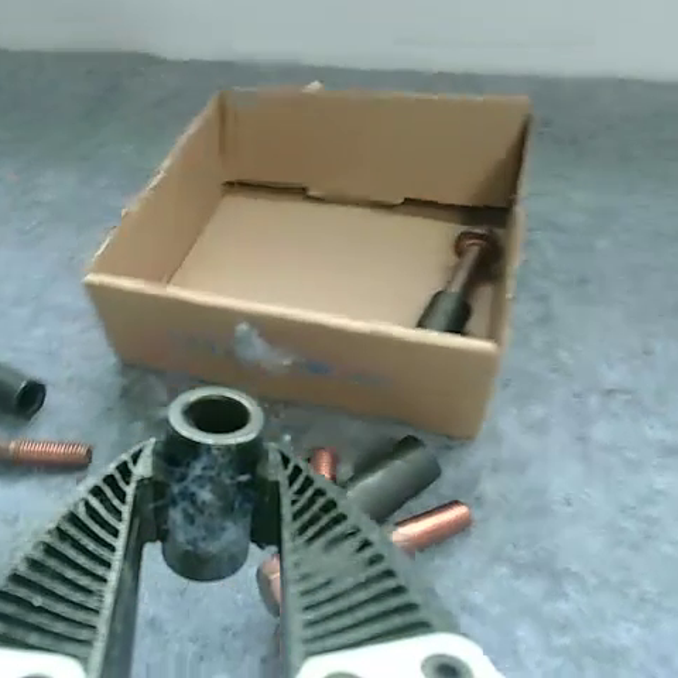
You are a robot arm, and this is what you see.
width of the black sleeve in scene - 0.017m.
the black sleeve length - 0.035m.
